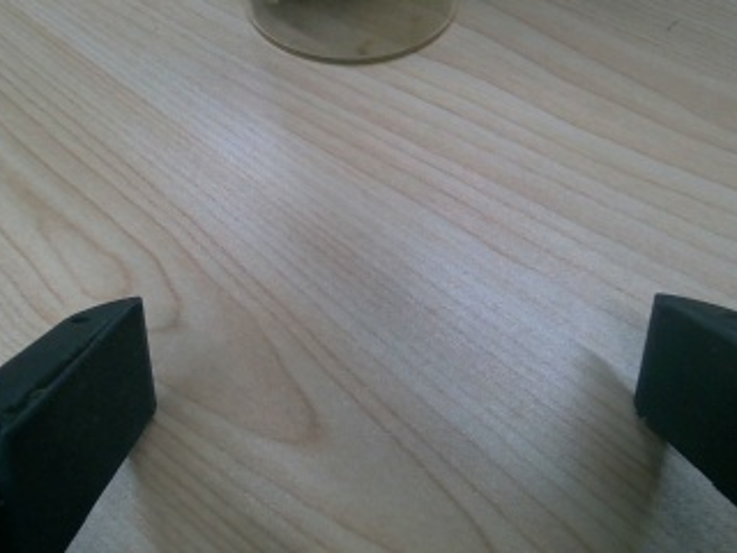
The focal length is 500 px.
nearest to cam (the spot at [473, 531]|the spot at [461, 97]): the spot at [473, 531]
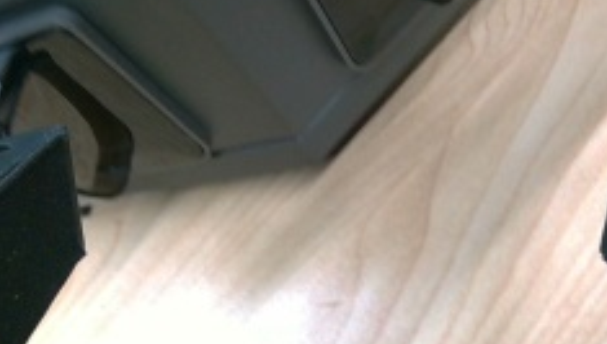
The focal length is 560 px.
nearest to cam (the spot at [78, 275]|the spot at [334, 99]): the spot at [334, 99]
